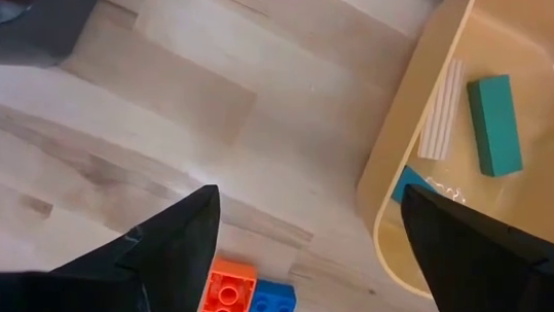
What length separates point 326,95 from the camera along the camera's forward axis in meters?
0.243

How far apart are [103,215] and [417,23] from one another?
26.9cm

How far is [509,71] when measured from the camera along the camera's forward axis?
246mm

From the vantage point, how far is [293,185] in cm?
24.8

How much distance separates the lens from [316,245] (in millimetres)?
255

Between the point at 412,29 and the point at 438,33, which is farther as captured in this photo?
the point at 412,29

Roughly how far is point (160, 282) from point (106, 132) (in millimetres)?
198

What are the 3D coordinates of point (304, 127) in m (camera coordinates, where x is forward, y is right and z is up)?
(0.244, 0.021, 0.021)

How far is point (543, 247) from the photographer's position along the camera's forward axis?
6.4 cm

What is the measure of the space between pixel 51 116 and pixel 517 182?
1.142 ft

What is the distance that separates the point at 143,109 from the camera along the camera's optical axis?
0.235 meters

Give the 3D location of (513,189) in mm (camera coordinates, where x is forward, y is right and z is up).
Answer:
(256, 187, -27)

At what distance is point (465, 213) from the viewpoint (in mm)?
82

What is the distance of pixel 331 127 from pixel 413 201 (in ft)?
0.499

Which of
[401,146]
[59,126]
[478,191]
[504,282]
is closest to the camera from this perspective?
[504,282]

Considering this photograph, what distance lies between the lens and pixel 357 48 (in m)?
0.241

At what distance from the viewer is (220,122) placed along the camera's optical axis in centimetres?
24.0

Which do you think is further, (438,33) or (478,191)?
(478,191)

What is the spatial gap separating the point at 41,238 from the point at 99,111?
0.098 metres

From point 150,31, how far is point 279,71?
93 mm

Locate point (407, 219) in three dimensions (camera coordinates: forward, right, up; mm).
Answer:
(103, 41, -20)

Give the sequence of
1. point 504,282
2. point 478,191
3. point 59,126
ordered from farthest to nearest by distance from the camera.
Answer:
point 478,191, point 59,126, point 504,282

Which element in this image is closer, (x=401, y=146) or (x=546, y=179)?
(x=401, y=146)
